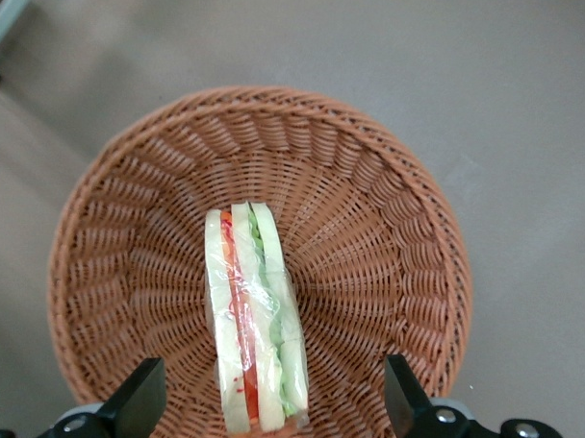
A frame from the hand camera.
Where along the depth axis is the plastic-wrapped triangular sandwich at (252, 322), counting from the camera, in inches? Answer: 8.4
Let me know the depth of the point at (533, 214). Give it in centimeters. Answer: 29.9
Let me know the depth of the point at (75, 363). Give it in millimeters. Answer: 264
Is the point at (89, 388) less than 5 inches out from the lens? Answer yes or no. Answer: no
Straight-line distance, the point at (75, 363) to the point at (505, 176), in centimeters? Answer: 35.6
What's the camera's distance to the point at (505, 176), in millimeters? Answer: 299
